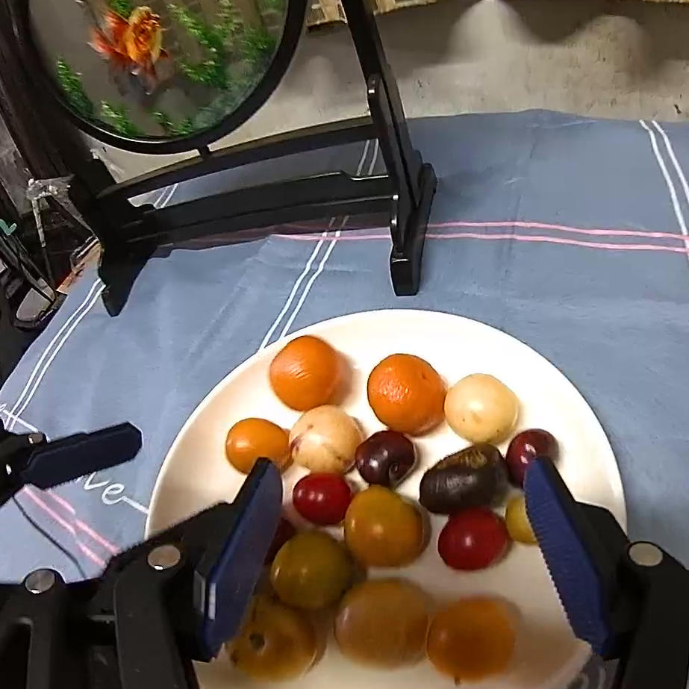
Width across the dark brown fruit at (468, 478), please. In meters, please.
Roughly 0.026 metres.

Any idea how wide the orange-yellow fruit at (405, 390) is, in meters?
Approximately 0.041 metres.

The red tomato at (472, 539) is how far from the orange-yellow fruit at (405, 390), in meters?
That's roughly 0.083 metres.

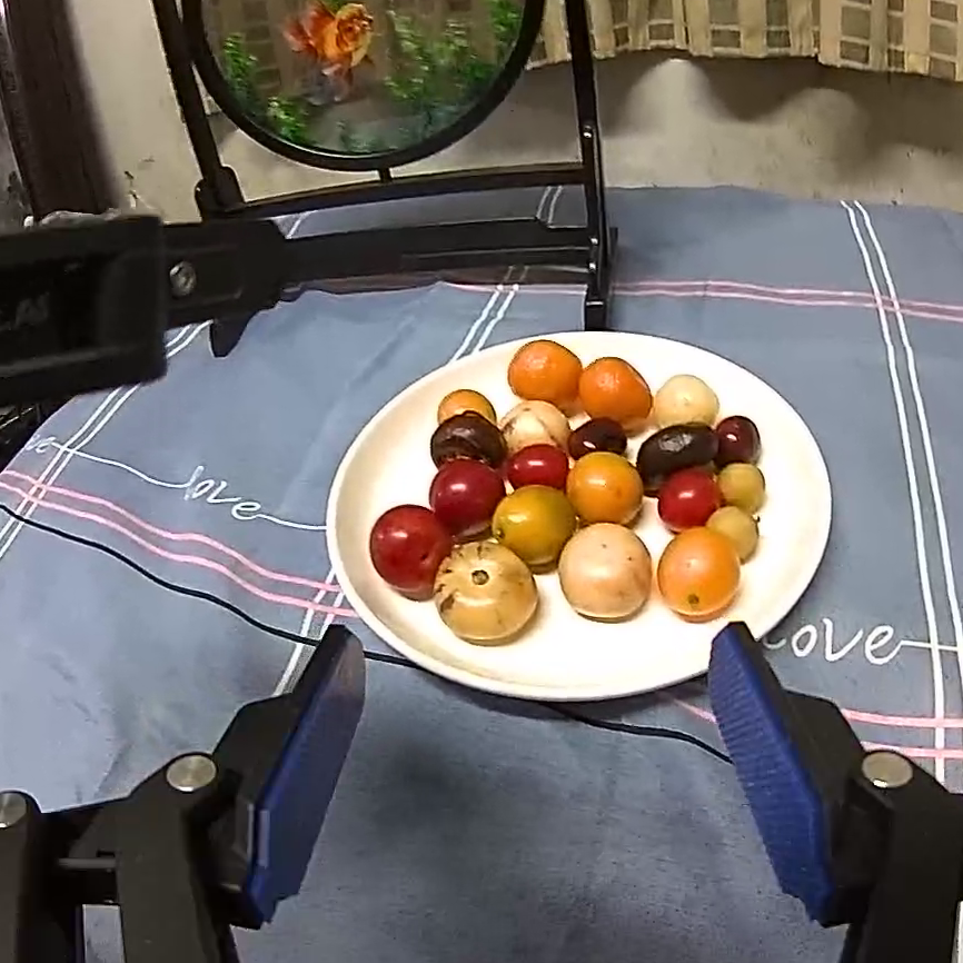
Width across the red tomato at (410, 542), please. In meters, please.
Roughly 0.036 metres.

The white plate at (571, 657) is how far from the red tomato at (410, 542), in meters?
That's roughly 0.089 metres.

